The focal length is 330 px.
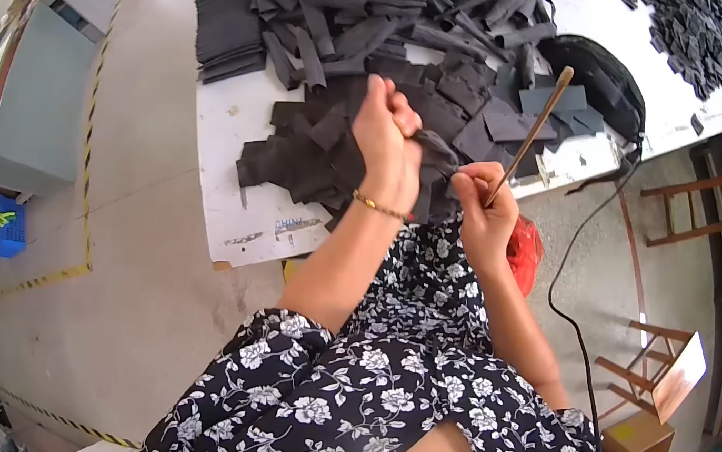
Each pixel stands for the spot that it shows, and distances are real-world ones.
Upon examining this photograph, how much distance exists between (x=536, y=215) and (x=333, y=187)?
110.8 centimetres

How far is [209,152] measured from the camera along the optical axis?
22.79 inches

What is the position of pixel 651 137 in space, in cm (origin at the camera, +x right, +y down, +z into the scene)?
(65.8, -18.3, 49.0)

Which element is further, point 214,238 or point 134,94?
point 134,94

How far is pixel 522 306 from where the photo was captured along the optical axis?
1.191 ft

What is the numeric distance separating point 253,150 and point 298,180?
0.368 feet

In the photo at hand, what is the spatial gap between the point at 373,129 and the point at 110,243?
6.132 feet

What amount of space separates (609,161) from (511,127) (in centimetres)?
24.9

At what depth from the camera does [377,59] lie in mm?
535

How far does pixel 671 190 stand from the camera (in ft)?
3.570

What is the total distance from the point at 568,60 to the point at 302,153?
1.784ft

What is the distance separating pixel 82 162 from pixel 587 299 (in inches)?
123.71

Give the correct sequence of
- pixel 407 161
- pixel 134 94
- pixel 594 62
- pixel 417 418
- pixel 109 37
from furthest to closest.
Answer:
1. pixel 109 37
2. pixel 134 94
3. pixel 594 62
4. pixel 407 161
5. pixel 417 418

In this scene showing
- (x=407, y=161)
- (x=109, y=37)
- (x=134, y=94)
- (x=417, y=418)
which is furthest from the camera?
(x=109, y=37)

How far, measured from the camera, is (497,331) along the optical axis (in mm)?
377

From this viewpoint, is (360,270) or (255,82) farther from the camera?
(255,82)

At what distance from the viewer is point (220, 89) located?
1.945 feet

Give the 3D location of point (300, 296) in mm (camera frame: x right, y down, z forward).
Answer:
(-73, 85, 379)

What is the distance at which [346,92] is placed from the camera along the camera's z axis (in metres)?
0.526

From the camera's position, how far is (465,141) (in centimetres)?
46.1

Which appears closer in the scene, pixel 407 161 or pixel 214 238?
pixel 407 161

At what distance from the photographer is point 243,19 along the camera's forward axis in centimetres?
54.6

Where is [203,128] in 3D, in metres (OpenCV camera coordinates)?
(-0.328, -0.195, 0.592)
